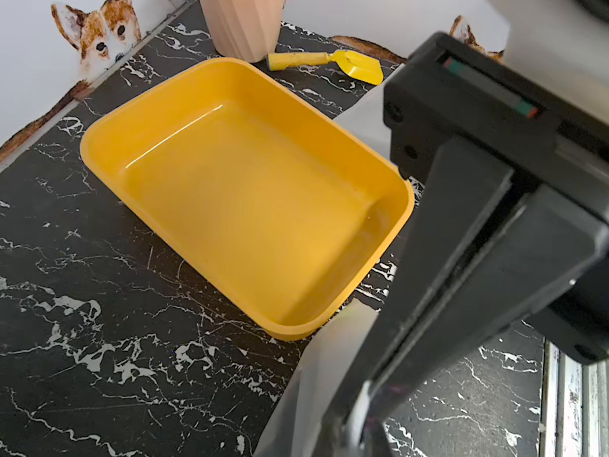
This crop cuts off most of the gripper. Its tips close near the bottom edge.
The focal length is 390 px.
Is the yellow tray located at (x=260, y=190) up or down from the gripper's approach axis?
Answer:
down
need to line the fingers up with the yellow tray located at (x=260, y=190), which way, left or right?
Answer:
left
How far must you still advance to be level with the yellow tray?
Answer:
about 0.418m
